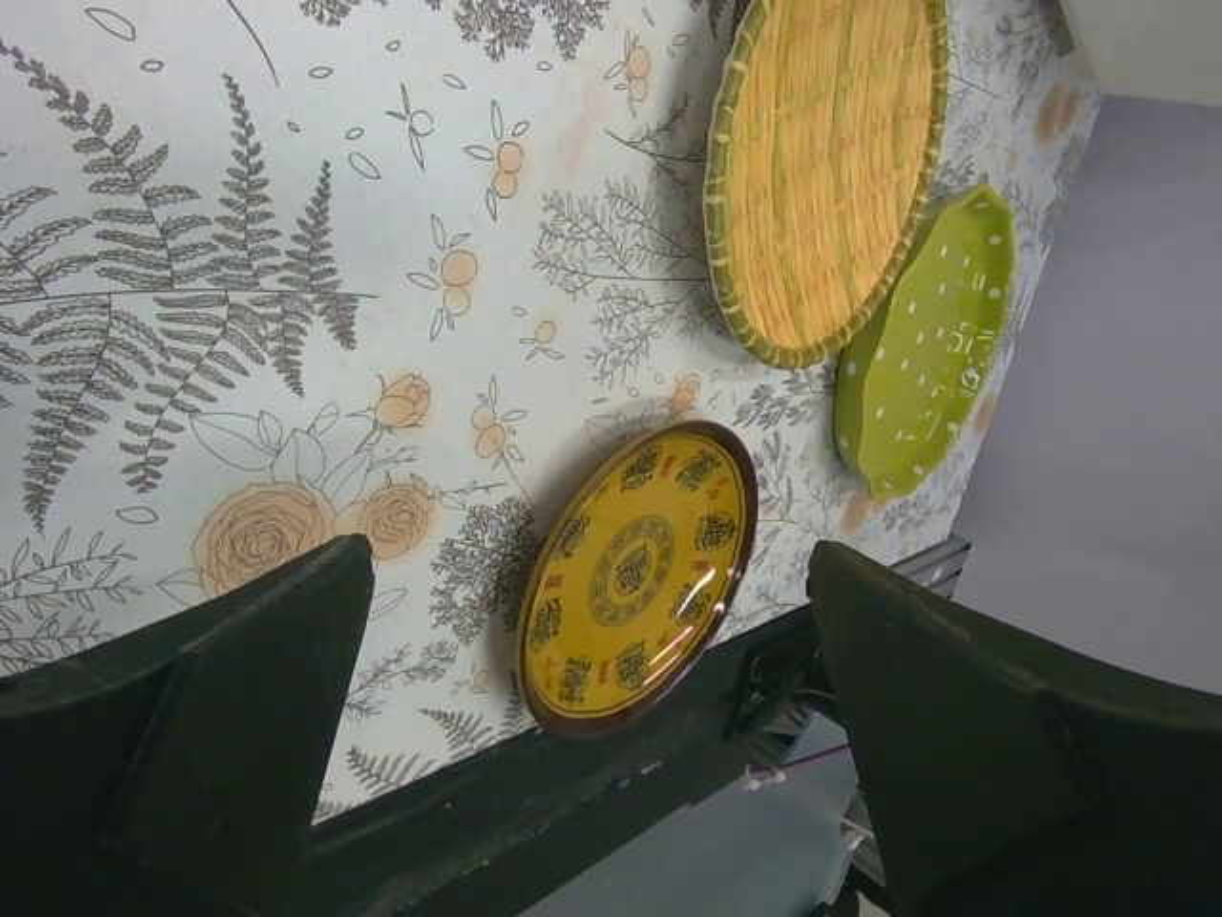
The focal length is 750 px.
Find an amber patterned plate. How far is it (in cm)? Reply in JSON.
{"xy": [638, 572], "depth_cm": 34.3}
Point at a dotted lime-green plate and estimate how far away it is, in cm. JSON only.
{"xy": [913, 371], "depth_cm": 47.8}
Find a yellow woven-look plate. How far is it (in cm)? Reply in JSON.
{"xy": [829, 109], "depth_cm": 31.6}
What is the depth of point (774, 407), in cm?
38.6
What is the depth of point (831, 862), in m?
0.822
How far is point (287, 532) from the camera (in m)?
0.216
